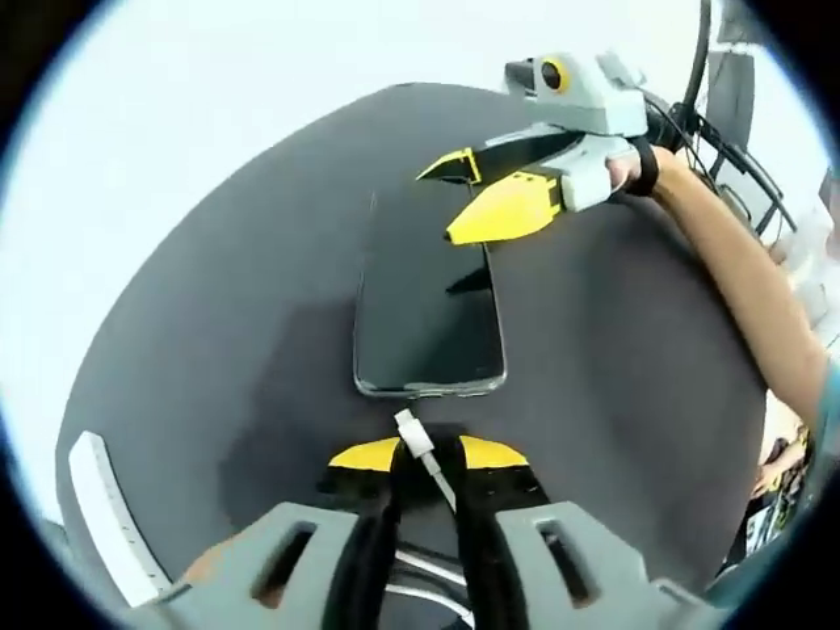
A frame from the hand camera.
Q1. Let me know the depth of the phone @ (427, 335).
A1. 146 millimetres

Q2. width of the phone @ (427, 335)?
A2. 78 millimetres

